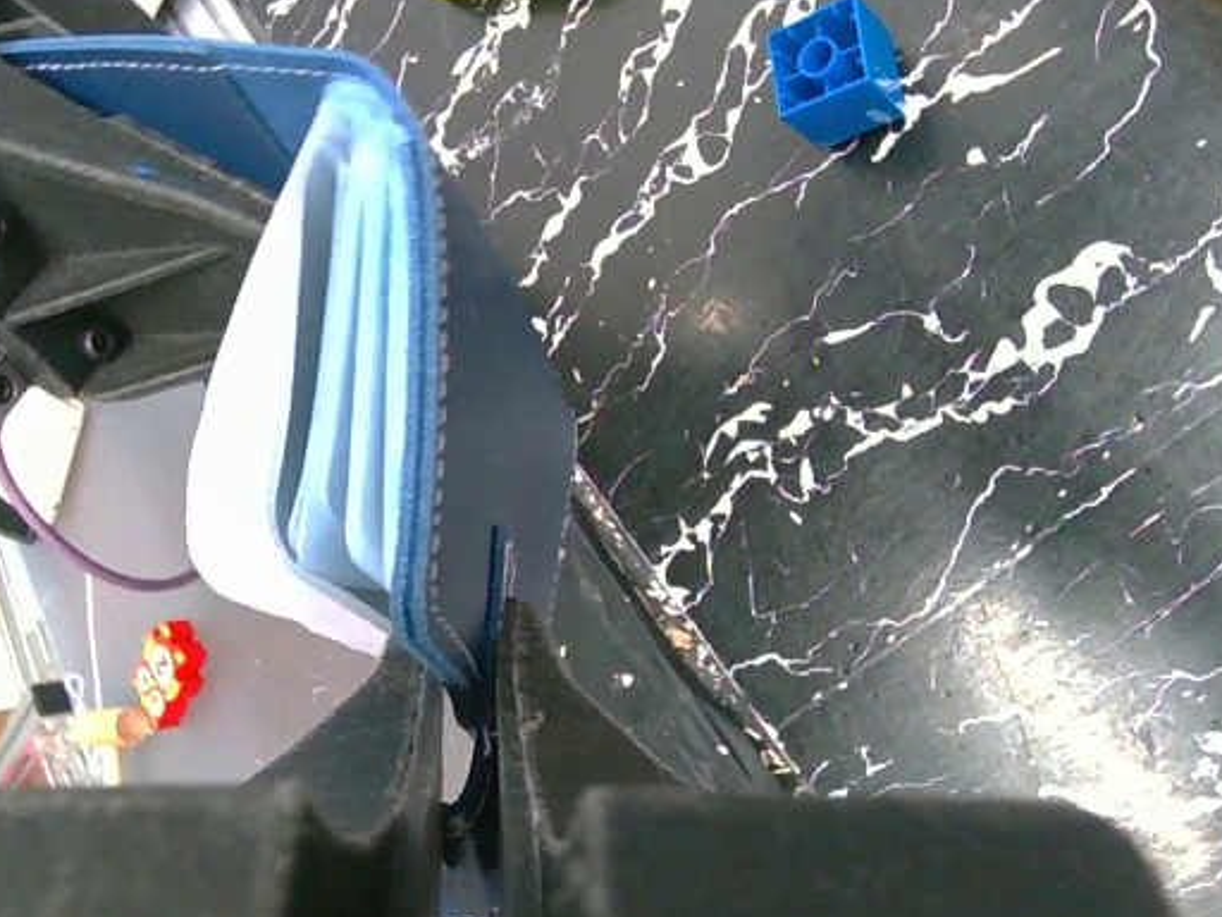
1. Planning a pinch grasp on the small blue block: how wide is it in centimetres? Return JSON.
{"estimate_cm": 4.3}
